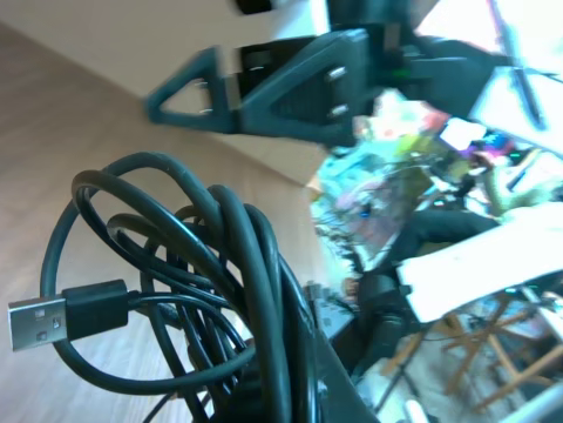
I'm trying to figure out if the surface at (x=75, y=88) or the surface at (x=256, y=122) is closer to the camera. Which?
The surface at (x=256, y=122).
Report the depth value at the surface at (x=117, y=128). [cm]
69.3 centimeters.
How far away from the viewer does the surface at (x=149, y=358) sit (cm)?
38.7 centimeters.
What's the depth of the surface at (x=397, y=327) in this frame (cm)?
42.3 centimeters.
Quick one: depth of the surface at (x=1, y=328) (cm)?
33.6 centimeters.
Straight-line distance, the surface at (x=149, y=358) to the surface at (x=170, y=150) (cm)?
44.1 centimeters.
